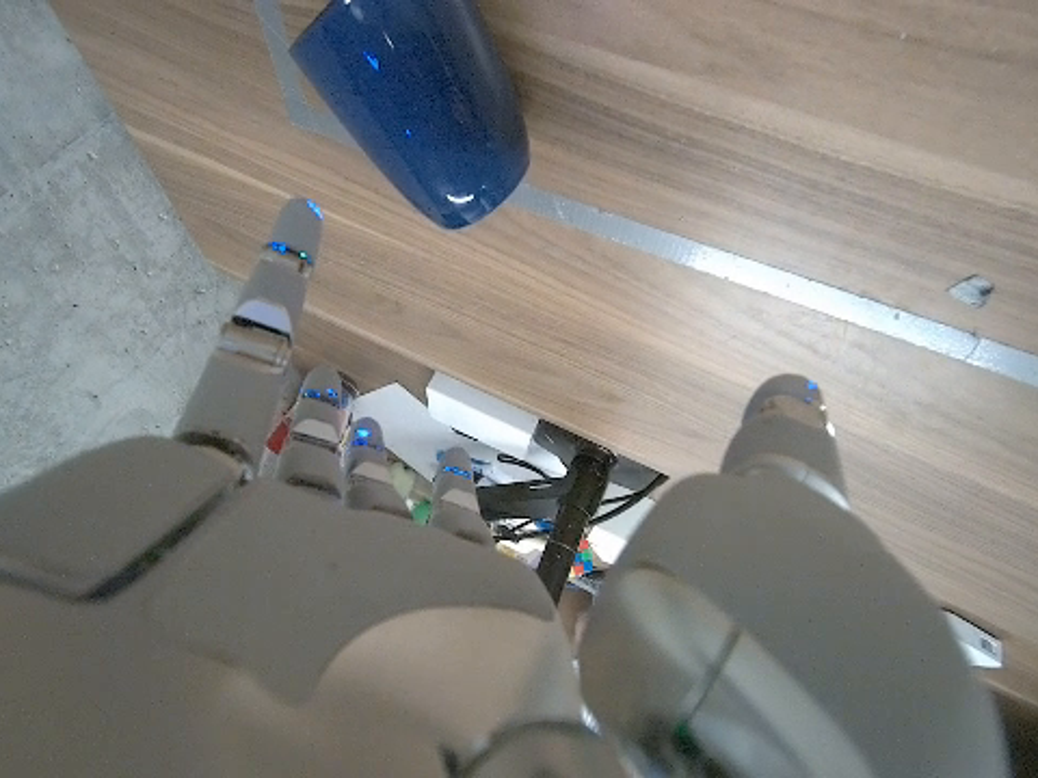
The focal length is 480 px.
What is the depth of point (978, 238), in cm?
22.5
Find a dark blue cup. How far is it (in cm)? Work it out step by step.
Pixel: (398, 61)
Endpoints: (360, 144), (492, 45)
Span in the image = sqrt((492 - 360)**2 + (144 - 45)**2) = 165 px
Real span ~ 7.4 cm
Distance from the camera = focal length * real span / span in the image = 480 * 7.4 / 165 = 21.5 cm
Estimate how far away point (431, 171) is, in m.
0.238
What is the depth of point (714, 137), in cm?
24.0
